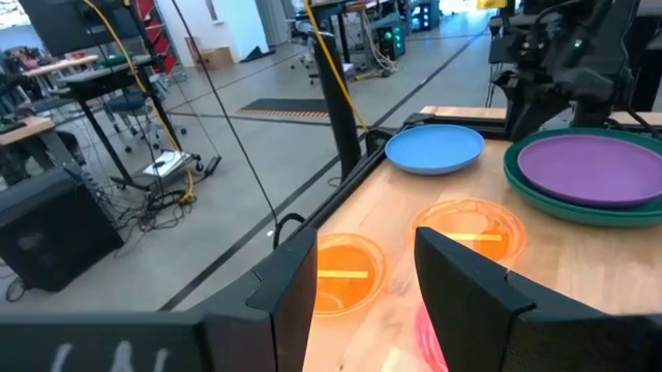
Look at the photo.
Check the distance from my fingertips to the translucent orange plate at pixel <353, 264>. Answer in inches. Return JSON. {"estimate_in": 15.5}
